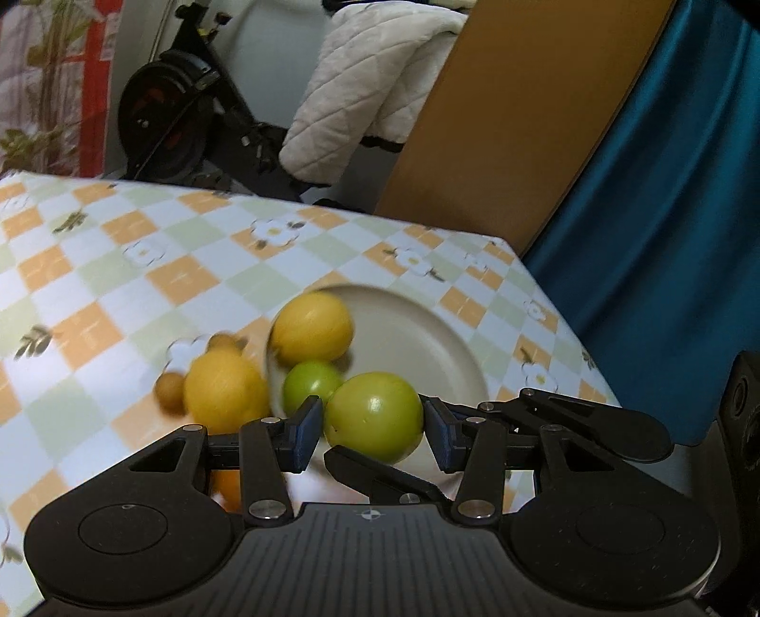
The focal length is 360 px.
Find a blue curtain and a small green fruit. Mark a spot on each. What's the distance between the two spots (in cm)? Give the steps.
Blue curtain: at (665, 214), depth ≈ 42.8 cm
Small green fruit: at (311, 385), depth ≈ 22.6 cm
Gap in the image plane ≈ 58.5 cm
Depth gap = 42.8 − 22.6 = 20.2 cm
Straight-line distance = √(gap in the image plane² + depth gap²) = √(58.5² + 20.2²) = 61.9 cm
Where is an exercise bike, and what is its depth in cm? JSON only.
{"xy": [166, 109], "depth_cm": 87.8}
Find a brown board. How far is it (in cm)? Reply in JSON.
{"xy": [513, 109], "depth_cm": 50.2}
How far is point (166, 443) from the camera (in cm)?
8.3
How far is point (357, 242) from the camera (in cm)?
44.9
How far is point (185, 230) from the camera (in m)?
0.348
